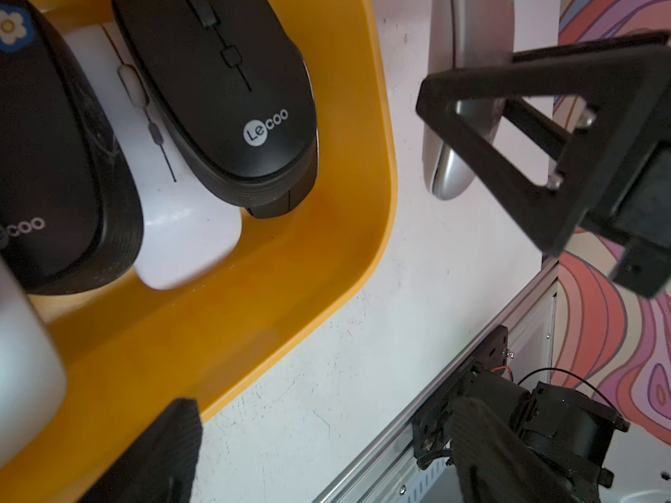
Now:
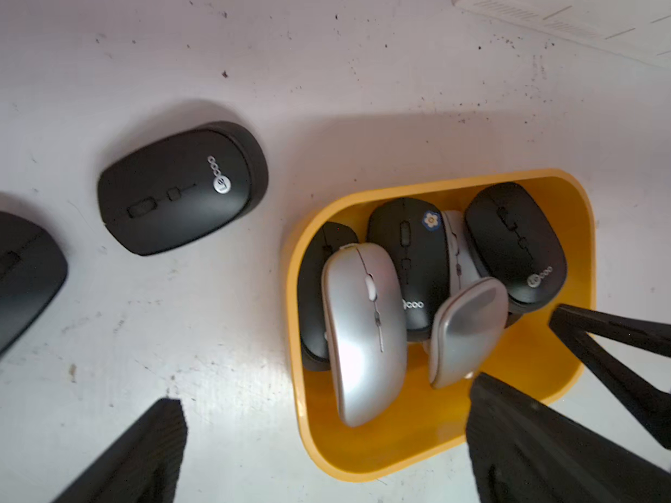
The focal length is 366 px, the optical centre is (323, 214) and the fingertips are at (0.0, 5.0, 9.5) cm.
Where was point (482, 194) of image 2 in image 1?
out of view
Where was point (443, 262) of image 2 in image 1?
[68, 124]
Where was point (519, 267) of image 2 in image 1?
[232, 111]
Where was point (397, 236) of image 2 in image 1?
out of view
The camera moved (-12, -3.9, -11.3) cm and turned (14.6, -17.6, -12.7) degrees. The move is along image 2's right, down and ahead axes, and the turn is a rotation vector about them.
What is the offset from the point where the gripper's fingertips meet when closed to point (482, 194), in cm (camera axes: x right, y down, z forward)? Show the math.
In image 1: out of view, so can't triangulate
Depth by eye ≈ 26.9 cm
Right of the camera ≈ 11.7 cm
Down from the camera ≈ -1.3 cm
From the fingertips = (right, down, depth) - fingertips = (11.7, -1.3, 26.9) - (0.0, 5.0, 9.5) = (11.7, -6.3, 17.4) cm
Would the fingertips close on that exact spot? no
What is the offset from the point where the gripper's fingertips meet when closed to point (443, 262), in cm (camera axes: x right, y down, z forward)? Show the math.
In image 1: (68, 124)
Lens distortion: small
Corrected for the turn = (68, 124) rotated by (-14.6, 17.6, 12.7) degrees = (226, 191)
Shift in x = 226 - 443 = -217 px
Pixels from centre = 226 - 323 = -97 px
Depth = (focal length × move right - pixels from centre × move ahead) / shift = (366 × (-12) - (-97) × (-11.3)) / (-217) = (-4392 - 1096.1) / (-217) = -5488.1 / (-217) = 25.3 cm
Right of the camera ≈ 8.3 cm
Down from the camera ≈ 3.1 cm
From the fingertips = (right, down, depth) - fingertips = (8.3, 3.1, 25.3) - (0.0, 5.0, 9.5) = (8.3, -1.9, 15.8) cm
Would the fingertips close on that exact spot? no
